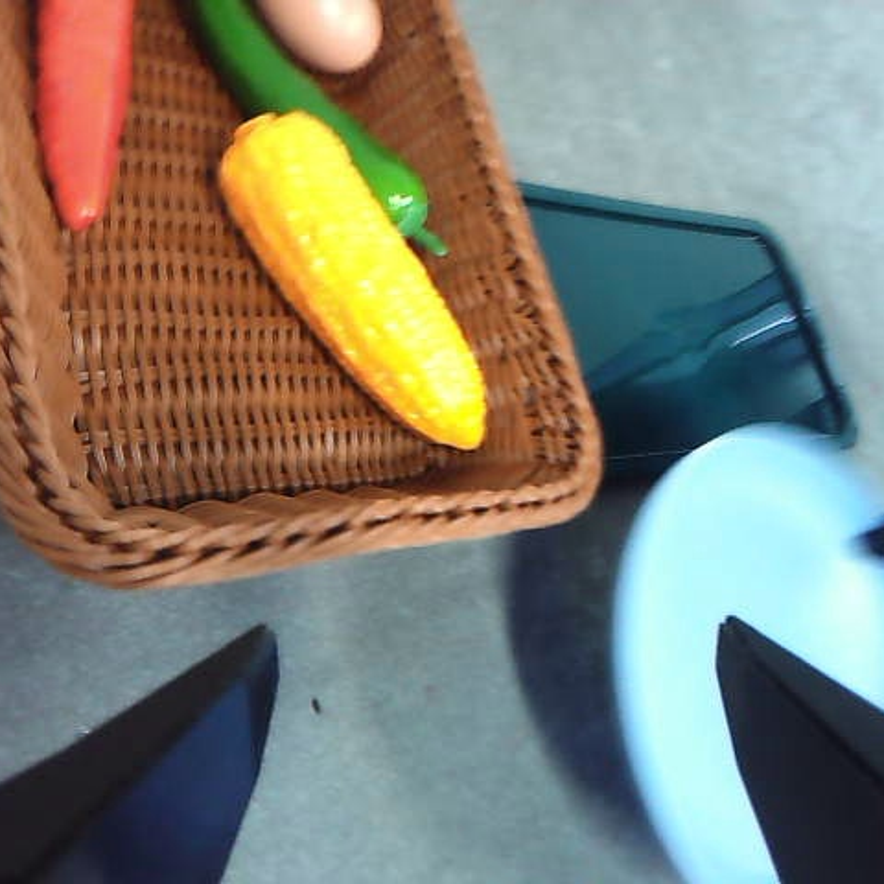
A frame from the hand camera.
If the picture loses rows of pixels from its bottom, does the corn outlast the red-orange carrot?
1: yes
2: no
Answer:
2
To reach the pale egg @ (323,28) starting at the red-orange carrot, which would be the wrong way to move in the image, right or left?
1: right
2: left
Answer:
2
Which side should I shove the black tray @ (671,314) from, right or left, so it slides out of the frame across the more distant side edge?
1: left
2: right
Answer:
2
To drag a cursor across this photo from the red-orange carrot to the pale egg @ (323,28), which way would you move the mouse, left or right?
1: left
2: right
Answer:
2
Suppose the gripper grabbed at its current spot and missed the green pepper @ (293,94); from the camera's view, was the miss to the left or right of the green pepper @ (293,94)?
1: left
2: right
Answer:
2
